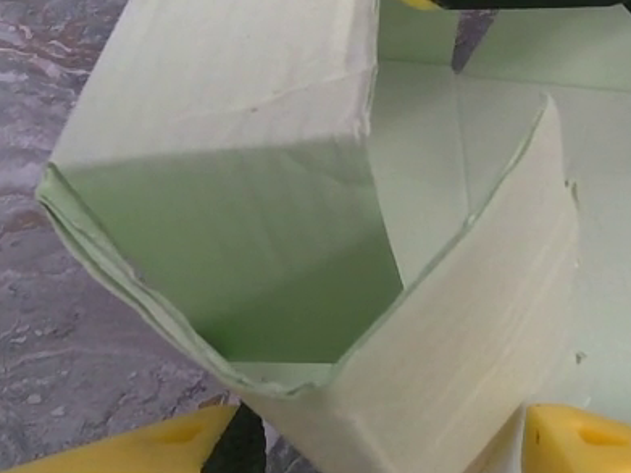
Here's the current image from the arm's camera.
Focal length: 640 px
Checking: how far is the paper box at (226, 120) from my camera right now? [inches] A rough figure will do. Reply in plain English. The z-distance from the camera to the paper box at (226, 120) is 3 in.
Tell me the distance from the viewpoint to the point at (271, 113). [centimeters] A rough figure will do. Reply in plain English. The camera is separated from the point at (271, 113) by 7 cm.
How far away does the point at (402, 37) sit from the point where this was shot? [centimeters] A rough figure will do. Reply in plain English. The camera is separated from the point at (402, 37) by 23 cm.
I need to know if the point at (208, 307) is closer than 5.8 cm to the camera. No
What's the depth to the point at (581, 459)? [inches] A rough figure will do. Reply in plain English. From where the picture was taken, the point at (581, 459) is about 3 in away.
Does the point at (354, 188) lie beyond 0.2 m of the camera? No
